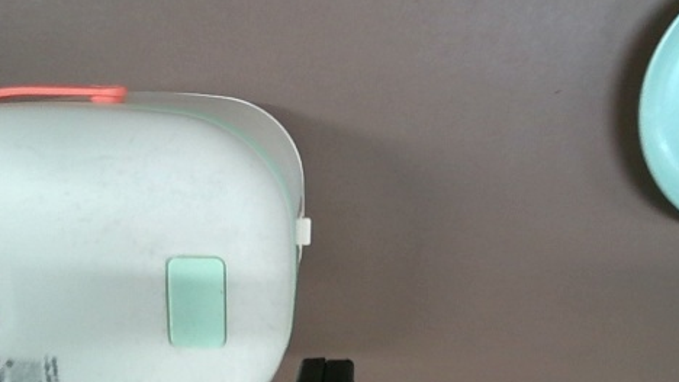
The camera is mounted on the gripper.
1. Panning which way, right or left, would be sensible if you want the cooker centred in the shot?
Left
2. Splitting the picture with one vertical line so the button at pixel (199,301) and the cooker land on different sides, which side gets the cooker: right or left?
Left
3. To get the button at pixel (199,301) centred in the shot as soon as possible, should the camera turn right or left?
Left
